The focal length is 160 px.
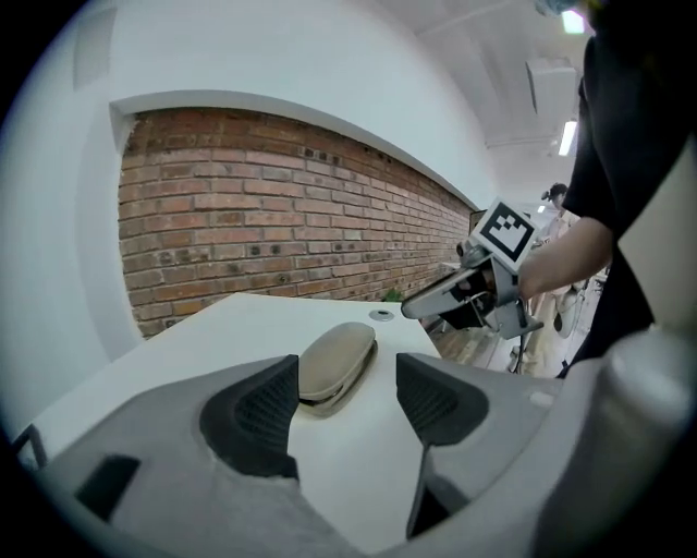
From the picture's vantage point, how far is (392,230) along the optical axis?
977mm

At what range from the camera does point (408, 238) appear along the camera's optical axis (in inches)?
42.87

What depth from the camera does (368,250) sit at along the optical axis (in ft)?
2.91

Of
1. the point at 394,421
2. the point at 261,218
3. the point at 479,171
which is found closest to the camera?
the point at 394,421

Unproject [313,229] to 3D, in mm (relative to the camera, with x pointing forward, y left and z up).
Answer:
(682, 153, 203)

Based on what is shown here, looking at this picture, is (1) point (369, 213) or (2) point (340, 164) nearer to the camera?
(2) point (340, 164)

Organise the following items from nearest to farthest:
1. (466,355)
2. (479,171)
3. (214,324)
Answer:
1. (214,324)
2. (466,355)
3. (479,171)

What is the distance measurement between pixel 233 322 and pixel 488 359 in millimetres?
1813

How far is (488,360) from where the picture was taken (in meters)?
1.10

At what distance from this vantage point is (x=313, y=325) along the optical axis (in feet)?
1.21

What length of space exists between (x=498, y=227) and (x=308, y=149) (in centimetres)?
74.4

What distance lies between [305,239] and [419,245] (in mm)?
892

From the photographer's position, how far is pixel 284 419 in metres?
0.07

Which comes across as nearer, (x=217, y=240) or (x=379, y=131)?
(x=217, y=240)

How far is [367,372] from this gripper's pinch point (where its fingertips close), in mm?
123

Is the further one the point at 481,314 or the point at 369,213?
the point at 369,213

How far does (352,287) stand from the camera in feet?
2.85

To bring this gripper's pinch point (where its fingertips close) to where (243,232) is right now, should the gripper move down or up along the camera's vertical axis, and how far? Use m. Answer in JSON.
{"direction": "up", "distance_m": 0.212}

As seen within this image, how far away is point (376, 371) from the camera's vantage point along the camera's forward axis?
23.7 cm

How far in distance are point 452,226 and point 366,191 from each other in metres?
1.22

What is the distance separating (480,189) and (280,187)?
2.36 m

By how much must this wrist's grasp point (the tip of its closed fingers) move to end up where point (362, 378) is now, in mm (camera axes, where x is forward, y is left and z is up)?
(86, -9, -81)

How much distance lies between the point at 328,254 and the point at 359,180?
42.0 centimetres

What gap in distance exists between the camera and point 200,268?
0.46 m

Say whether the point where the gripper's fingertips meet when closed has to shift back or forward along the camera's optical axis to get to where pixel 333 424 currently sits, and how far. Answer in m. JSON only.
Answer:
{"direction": "forward", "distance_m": 0.040}

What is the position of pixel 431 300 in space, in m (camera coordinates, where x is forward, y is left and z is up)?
(0.180, -0.098, -0.028)

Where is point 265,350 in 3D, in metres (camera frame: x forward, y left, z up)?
(0.270, 0.154, -0.136)
